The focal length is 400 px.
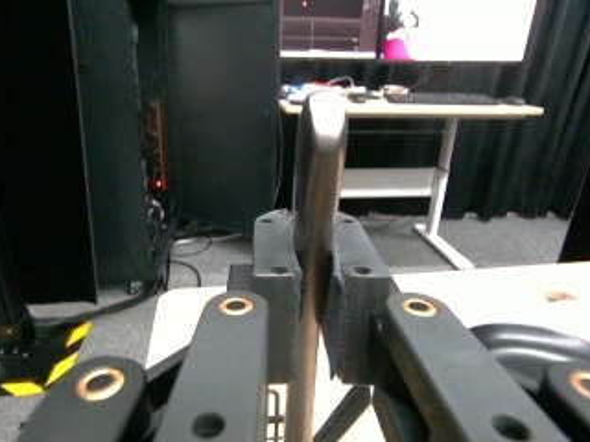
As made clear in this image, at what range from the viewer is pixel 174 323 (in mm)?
479

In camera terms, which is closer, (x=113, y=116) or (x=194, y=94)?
(x=113, y=116)

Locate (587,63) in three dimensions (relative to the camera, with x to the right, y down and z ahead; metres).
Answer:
(1.520, -0.824, 2.204)

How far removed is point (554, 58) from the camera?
215.1 centimetres

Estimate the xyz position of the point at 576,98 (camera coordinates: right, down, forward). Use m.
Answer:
(1.507, -0.661, 2.264)

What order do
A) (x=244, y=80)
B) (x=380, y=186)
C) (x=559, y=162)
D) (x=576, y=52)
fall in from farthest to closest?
(x=559, y=162)
(x=576, y=52)
(x=380, y=186)
(x=244, y=80)

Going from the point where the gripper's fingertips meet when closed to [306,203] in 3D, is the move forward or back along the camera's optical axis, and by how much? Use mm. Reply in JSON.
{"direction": "back", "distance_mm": 27}

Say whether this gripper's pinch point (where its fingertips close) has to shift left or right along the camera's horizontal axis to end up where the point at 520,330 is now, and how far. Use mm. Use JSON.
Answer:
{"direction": "right", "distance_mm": 249}

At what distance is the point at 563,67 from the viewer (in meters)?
2.200

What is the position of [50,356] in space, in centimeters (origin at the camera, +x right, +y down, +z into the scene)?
(-76.1, 42.3, 118.3)

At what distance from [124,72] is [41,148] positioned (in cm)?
33.8

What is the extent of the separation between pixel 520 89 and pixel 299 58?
4.120 feet

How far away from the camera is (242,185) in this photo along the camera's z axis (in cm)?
175.6

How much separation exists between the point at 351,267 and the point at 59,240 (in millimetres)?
1363

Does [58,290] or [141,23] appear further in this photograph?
[141,23]

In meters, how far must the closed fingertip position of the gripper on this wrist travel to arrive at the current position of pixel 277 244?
0.024

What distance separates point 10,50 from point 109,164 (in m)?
0.421

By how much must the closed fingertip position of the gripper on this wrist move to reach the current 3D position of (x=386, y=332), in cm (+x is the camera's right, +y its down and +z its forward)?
(1.6, 1.2, -4.0)

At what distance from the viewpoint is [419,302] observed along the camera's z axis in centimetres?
7.5

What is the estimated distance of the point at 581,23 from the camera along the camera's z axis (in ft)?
6.966

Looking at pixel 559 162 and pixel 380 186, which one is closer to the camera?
pixel 380 186

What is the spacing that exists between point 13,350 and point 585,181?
1.933 metres

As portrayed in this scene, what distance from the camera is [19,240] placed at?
1.162 m

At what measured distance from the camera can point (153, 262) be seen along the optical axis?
1.533 metres

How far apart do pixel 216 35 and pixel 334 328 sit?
1.686 m

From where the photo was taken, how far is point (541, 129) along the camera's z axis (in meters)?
2.310

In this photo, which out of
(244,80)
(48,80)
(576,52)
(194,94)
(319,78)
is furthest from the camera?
(576,52)
